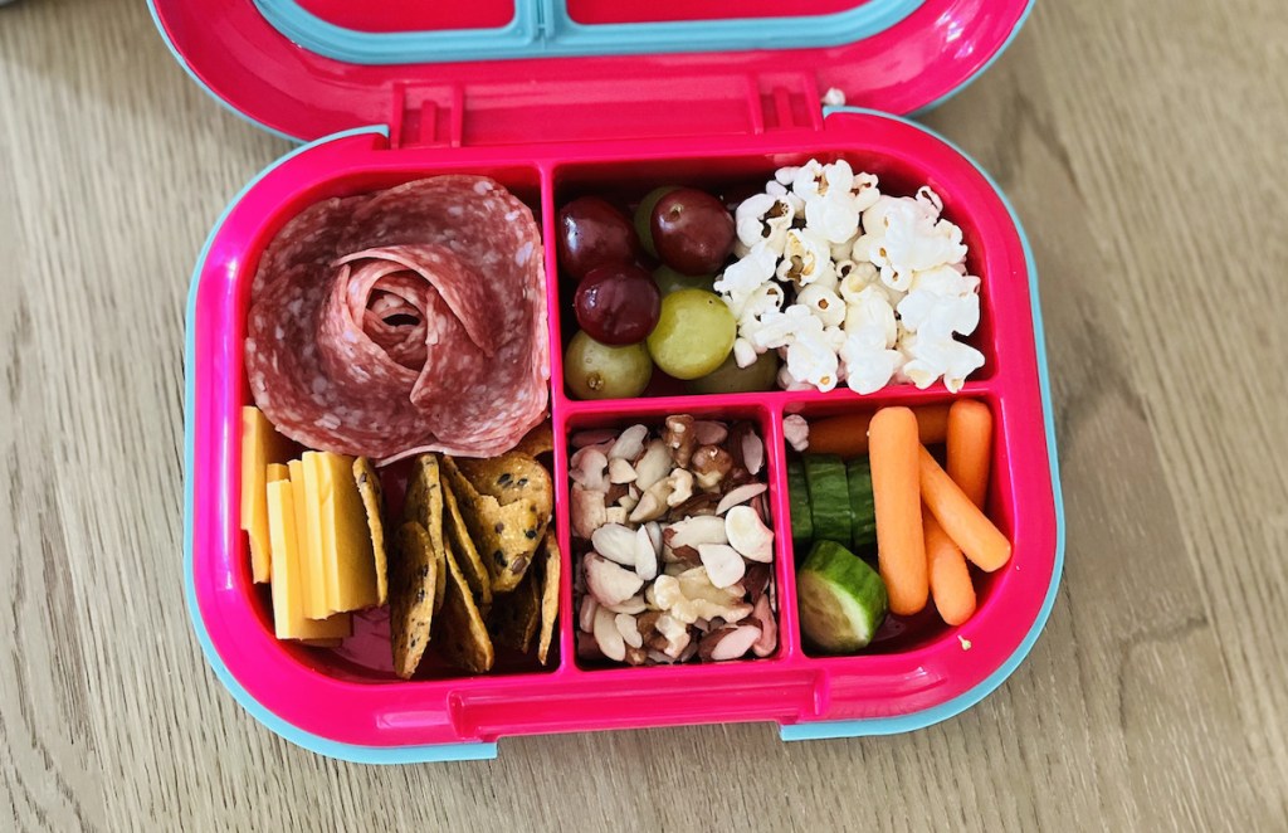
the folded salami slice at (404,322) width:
7.6 cm
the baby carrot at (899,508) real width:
1.1 cm
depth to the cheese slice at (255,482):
32.9 cm
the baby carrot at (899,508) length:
5.0 cm
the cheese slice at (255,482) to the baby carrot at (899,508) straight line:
15.2 cm
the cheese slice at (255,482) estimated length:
4.0 cm
